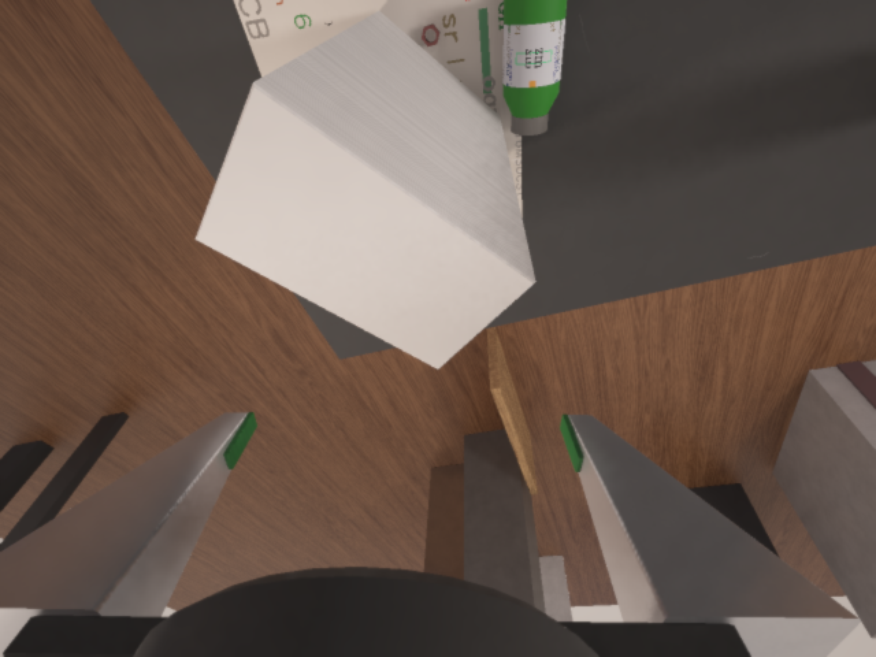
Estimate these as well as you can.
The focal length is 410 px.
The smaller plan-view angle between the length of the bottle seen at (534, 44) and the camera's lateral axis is 85°.
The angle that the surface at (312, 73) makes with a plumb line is 0°.
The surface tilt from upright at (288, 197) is 90°.
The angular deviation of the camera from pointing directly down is 42°.
